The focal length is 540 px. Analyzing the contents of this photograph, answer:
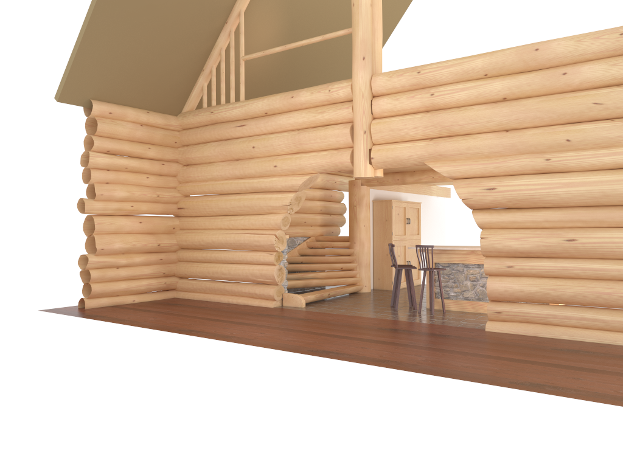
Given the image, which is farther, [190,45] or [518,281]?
[190,45]

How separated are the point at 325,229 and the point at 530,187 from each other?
7.34m

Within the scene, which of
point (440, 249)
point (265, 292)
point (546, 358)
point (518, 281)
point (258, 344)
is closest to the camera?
point (546, 358)

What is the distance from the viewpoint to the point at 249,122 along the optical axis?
11741 mm

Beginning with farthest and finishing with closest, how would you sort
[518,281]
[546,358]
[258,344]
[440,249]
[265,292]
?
1. [265,292]
2. [440,249]
3. [518,281]
4. [258,344]
5. [546,358]

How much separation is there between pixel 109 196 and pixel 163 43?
3.46 meters

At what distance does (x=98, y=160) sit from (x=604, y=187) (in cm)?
939

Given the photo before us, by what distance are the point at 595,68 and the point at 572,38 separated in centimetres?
59

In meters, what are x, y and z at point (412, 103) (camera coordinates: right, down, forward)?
(1.78, -2.28, 9.47)

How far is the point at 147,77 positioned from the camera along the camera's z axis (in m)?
11.8

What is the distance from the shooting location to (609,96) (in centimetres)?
762

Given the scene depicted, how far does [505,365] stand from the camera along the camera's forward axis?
6439mm

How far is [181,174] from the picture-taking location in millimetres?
12969

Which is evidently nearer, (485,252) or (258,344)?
(258,344)

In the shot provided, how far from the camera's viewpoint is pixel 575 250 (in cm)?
788

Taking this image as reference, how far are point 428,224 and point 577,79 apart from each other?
9.86 m

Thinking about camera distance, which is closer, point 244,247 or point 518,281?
point 518,281

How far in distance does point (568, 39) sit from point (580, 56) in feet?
1.05

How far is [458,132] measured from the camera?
9.02 m

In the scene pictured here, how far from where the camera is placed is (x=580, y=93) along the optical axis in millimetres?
7908

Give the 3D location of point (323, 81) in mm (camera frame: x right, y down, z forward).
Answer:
(349, -4459, 15850)

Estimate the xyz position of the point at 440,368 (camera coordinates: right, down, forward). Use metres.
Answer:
(1.51, 1.58, 6.31)

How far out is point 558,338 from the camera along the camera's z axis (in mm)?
7955
